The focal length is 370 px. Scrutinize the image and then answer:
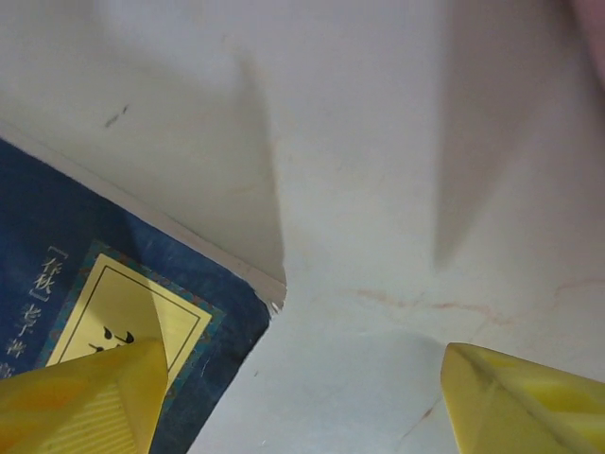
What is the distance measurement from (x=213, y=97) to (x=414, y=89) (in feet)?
0.153

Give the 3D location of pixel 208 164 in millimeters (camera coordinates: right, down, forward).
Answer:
(-22, -15, 89)

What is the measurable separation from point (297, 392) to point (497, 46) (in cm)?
10.1

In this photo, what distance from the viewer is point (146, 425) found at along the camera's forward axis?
0.276 ft

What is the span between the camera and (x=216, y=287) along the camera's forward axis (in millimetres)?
92

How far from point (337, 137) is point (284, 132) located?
0.013 m

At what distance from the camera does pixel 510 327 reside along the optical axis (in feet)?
0.329

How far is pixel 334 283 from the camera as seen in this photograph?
0.318 feet

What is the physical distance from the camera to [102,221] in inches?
3.48

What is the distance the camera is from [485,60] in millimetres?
84

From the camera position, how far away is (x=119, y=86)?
85mm

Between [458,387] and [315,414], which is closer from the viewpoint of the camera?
[458,387]

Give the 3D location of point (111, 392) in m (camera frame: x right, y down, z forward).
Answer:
(-0.035, 0.031, 0.068)

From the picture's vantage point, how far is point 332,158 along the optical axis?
8.9cm

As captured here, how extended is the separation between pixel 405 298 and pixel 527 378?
0.033 m

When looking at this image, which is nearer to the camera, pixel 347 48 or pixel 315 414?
pixel 347 48
